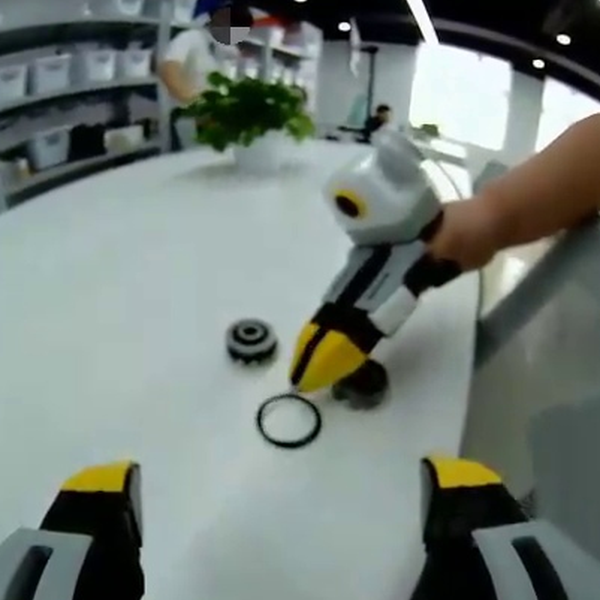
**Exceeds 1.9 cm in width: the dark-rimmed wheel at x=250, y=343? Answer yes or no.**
Yes

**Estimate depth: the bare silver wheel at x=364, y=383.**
~22.1 cm

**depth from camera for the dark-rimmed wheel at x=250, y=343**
~25.5 cm

